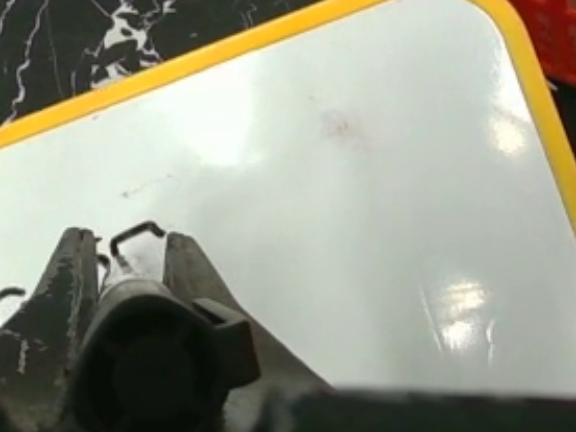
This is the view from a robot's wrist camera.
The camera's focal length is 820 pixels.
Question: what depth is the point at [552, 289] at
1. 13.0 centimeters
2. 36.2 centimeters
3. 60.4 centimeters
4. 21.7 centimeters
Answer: 4

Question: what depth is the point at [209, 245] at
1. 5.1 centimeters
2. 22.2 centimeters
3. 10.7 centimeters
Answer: 2

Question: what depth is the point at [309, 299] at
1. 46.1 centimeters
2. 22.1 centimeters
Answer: 2

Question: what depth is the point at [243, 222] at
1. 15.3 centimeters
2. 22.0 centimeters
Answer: 2

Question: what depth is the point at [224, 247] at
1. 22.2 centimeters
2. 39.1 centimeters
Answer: 1

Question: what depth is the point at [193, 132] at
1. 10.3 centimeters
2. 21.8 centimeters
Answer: 2

